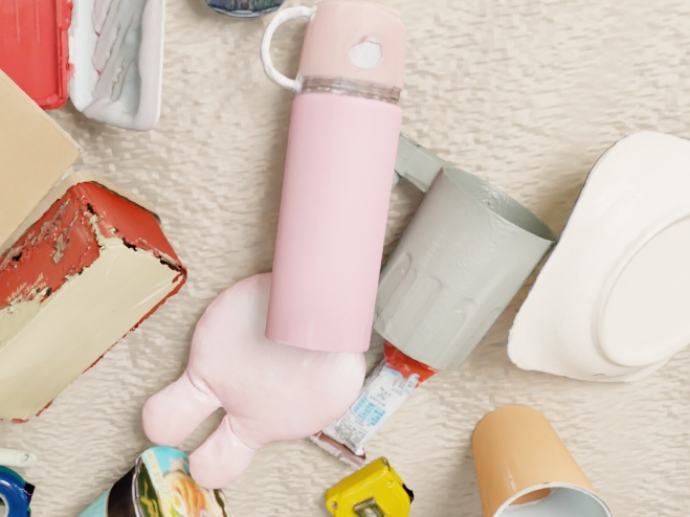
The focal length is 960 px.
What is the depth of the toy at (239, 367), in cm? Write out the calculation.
Endpoints: (271, 274), (142, 425)
Physical size: about 13.7 cm
Apparent size = sqrt((271 - 142)^2 + (425 - 274)^2) = 199 px
Distance from the camera = focal length * physical size / apparent size = 960 * 13.7 / 199 = 66.1 cm
